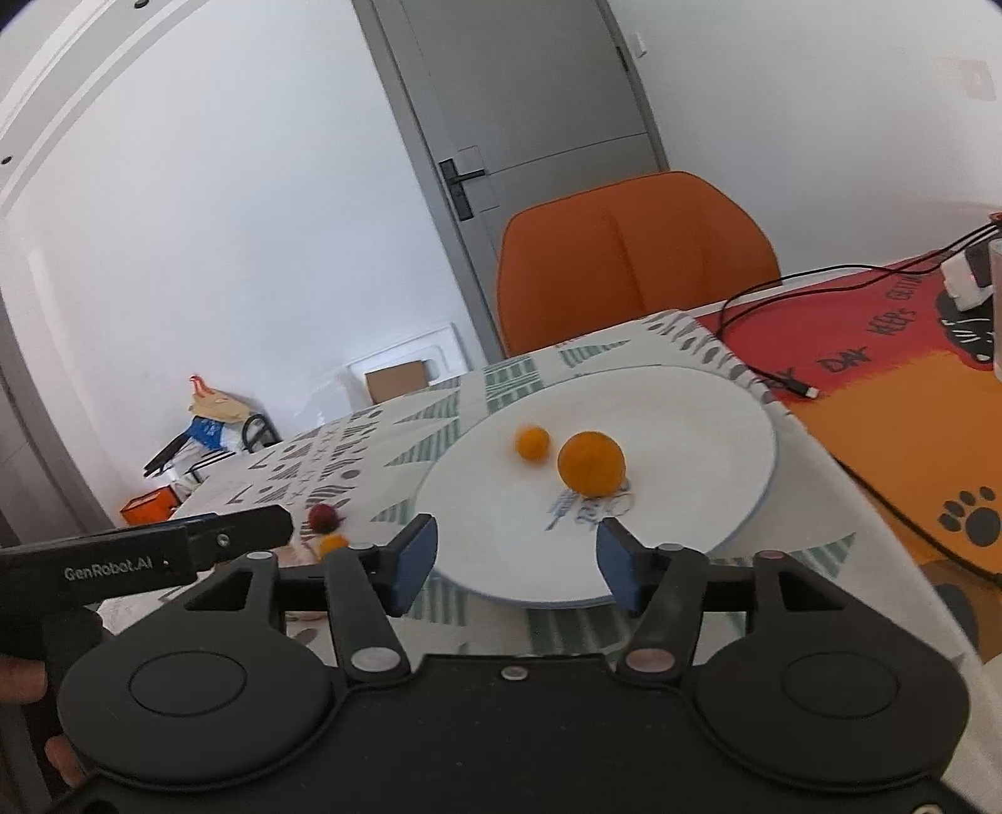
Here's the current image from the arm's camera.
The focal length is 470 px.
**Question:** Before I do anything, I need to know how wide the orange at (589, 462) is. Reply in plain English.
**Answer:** For the orange at (589, 462), the width is 3.8 cm.

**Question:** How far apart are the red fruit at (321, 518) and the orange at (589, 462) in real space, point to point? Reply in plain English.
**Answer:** The actual distance between the red fruit at (321, 518) and the orange at (589, 462) is close to 21.1 cm.

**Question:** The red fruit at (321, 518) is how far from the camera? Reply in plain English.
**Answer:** Looking through the camera, the red fruit at (321, 518) is about 33.0 cm away.

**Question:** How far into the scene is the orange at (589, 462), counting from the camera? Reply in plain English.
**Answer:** The orange at (589, 462) sits 25.3 cm from the camera.

